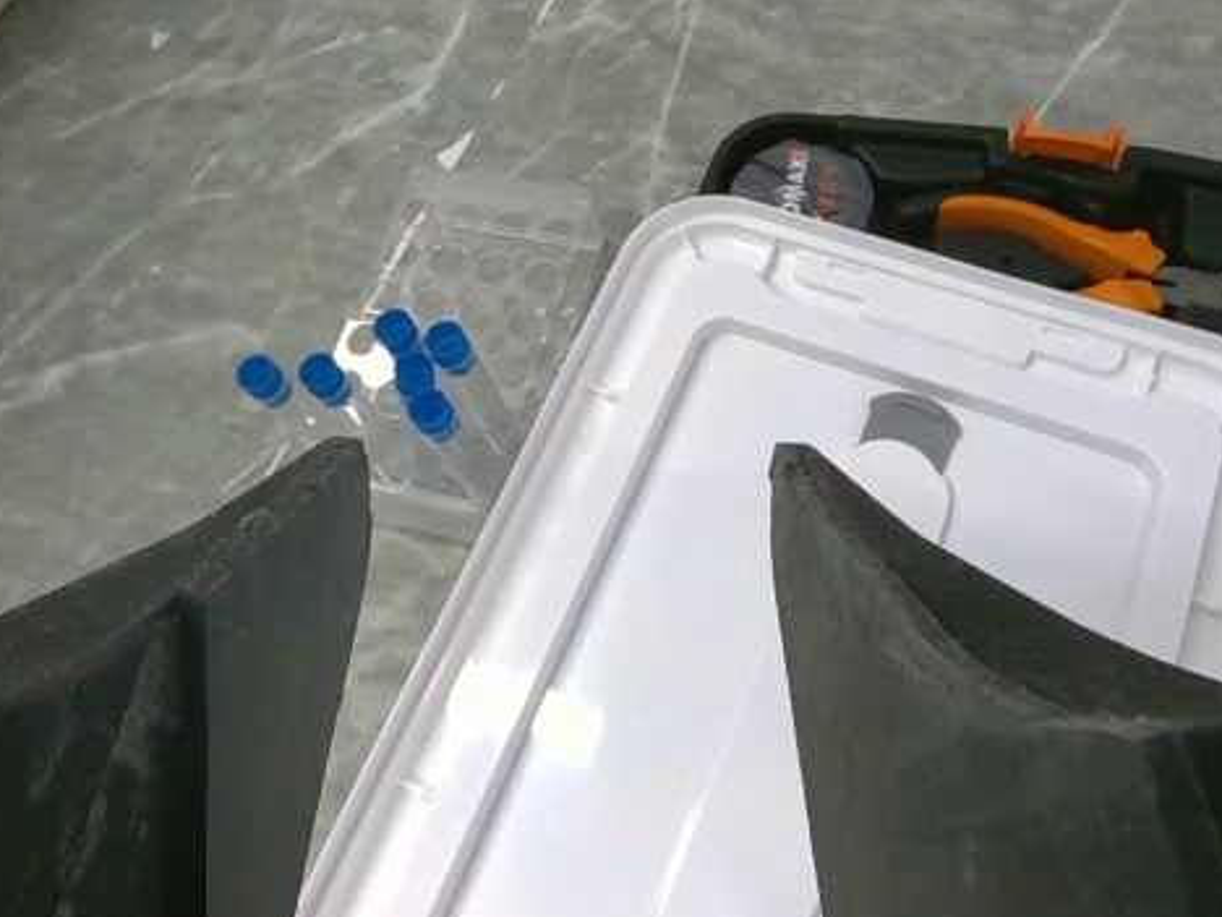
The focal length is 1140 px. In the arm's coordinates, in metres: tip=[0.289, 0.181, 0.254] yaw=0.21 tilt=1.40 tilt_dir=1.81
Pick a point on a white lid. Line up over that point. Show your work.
White lid: at (575, 805)
Spot straight below the gripper: (709, 748)
Gap right in the image: about -0.040 m
Gap up in the image: about -0.014 m
Image right, in the arm's axes = (cos(yaw), sin(yaw)) = (cos(0.21), sin(0.21)) = (0.978, 0.208)
Image up, in the arm's axes = (-sin(yaw), cos(yaw)) = (-0.208, 0.978)
Move = gap right * image right + gap up * image up = -0.040 * (0.978, 0.208) + (-0.014) * (-0.208, 0.978) = (-0.036, -0.022) m
Target = tip + move = (0.289, 0.181) + (-0.036, -0.022) = (0.253, 0.159) m
Distance to move = sqrt((-0.036)^2 + (-0.022)^2) = 0.042 m
Lined up already (within 0.02 m)? 0.042 >= 0.02, so no
